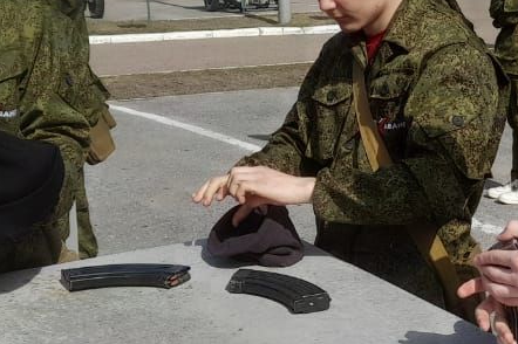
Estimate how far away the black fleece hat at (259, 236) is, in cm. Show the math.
Edges: (203, 246), (304, 246)
True span ≈ 24.0 cm
Span in pixels = 304 − 203 = 101 px
Focal length ≈ 1040 px
Depth = focal length × true span / span in pixels = 1040 × 24.0 / 101 = 247.1 cm
